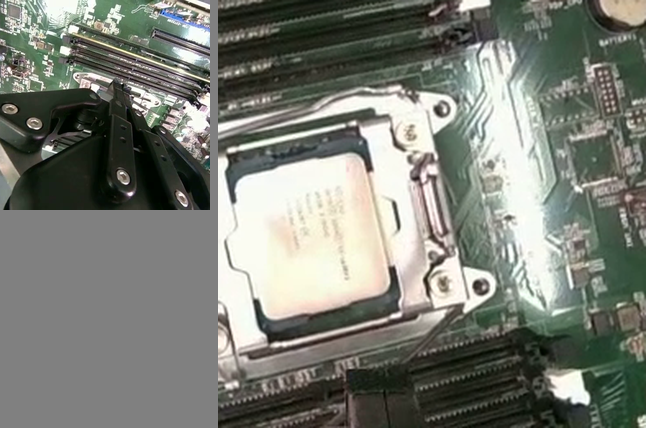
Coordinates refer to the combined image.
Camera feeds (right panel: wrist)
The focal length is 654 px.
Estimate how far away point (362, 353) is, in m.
0.196
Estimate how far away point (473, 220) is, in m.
0.202
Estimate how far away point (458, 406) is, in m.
0.194
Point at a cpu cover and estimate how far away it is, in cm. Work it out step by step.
Pixel: (415, 215)
Endpoints: (278, 112), (335, 358)
Span in the image = √((335 − 278)² + (358 − 112)²) = 253 px
Actual span ≈ 7.5 cm
Depth = focal length × actual span ÷ span in the image = 654 × 7.5 ÷ 253 = 19.4 cm
